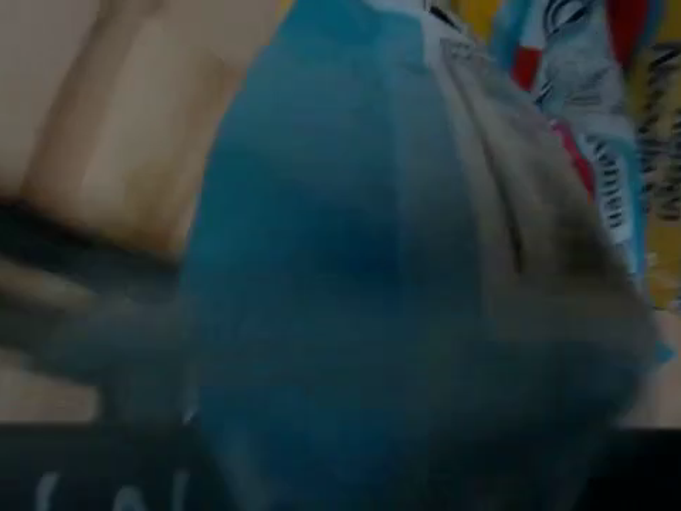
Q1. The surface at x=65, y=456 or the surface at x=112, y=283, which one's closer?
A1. The surface at x=65, y=456

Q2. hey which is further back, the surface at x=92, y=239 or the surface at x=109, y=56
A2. The surface at x=92, y=239

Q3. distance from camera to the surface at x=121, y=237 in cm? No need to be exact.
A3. 22 cm

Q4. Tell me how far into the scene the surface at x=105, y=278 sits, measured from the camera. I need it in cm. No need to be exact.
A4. 22 cm

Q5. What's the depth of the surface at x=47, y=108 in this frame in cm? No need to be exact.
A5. 18 cm

